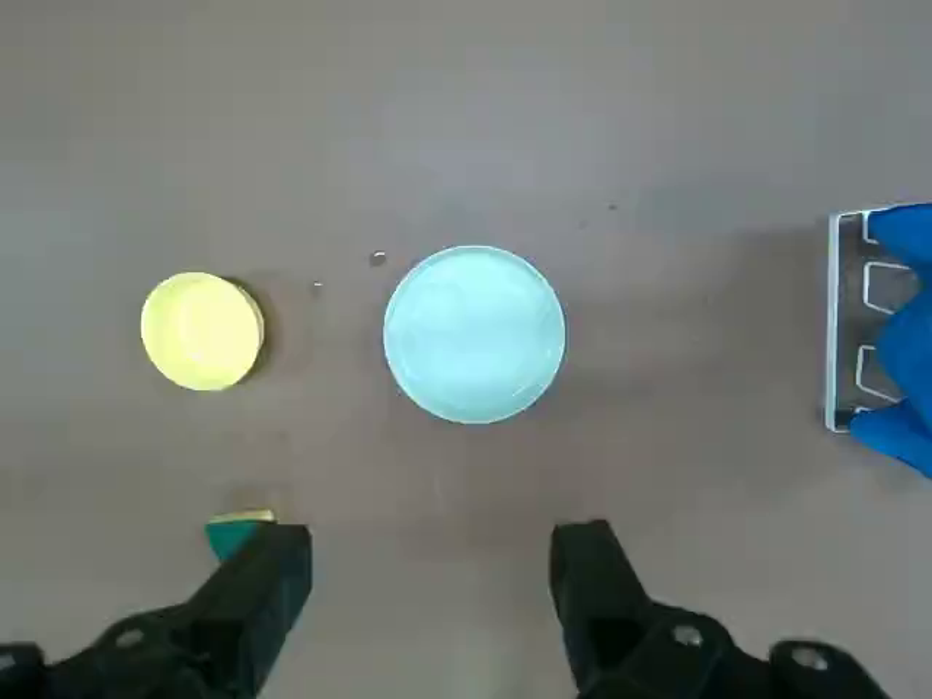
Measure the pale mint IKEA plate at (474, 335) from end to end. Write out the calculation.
Actual size ≈ 18.4 cm
Edge pixels: (383, 334), (564, 334)
Size in the image = 564 - 383 = 181 px
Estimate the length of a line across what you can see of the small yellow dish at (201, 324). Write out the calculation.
Actual size ≈ 11.8 cm
Edge pixels: (202, 273), (202, 389)
Size in the image = 389 - 273 = 116 px
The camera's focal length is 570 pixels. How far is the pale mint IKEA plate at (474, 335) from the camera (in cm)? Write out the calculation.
Depth = focal length * actual size / size in the image = 570 * 18.4 / 181 = 57.9 cm
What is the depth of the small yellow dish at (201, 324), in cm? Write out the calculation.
Depth = focal length * actual size / size in the image = 570 * 11.8 / 116 = 58.0 cm
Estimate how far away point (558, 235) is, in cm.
56.7
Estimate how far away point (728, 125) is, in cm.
54.0
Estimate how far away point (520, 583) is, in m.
0.651
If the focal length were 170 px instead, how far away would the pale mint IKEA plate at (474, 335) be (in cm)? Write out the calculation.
Depth = focal length * actual size / size in the image = 170 * 18.4 / 181 = 17.3 cm
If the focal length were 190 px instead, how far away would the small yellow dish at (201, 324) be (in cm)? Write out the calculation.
Depth = focal length * actual size / size in the image = 190 * 11.8 / 116 = 19.3 cm
